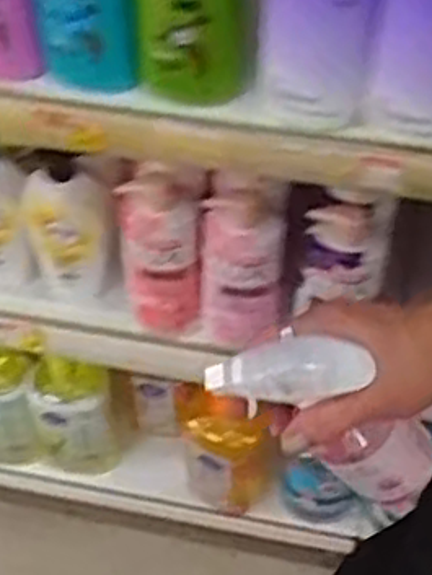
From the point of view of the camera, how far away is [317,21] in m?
0.744

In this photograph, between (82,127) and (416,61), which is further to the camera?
(82,127)

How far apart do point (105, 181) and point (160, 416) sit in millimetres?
433

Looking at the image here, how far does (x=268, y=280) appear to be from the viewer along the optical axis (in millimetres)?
1042

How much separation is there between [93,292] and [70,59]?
402 mm

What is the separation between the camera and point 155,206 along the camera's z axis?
1.010 meters

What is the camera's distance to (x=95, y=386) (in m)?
1.243

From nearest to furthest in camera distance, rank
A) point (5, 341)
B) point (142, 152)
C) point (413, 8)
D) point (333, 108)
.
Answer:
point (413, 8), point (333, 108), point (142, 152), point (5, 341)

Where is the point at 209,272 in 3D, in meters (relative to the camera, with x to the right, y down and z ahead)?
(-0.007, -0.016, 1.043)

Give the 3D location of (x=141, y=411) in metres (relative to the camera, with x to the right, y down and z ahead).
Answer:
(-0.106, 0.174, 1.356)

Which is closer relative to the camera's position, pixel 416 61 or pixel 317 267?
pixel 416 61

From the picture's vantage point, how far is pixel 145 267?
106.3 centimetres

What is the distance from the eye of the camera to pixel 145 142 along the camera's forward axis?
876mm

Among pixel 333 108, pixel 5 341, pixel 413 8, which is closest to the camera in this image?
pixel 413 8

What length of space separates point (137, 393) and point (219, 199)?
0.441 meters

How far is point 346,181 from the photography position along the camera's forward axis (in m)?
0.853

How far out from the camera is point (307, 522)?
135.5 centimetres

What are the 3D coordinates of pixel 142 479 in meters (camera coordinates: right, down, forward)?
(-0.106, 0.276, 1.385)

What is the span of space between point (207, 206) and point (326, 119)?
0.657 feet

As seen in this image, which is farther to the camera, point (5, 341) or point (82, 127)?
point (5, 341)

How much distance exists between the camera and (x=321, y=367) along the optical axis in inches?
22.53

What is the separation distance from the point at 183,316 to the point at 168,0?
1.461 feet

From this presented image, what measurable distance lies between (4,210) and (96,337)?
0.646 feet
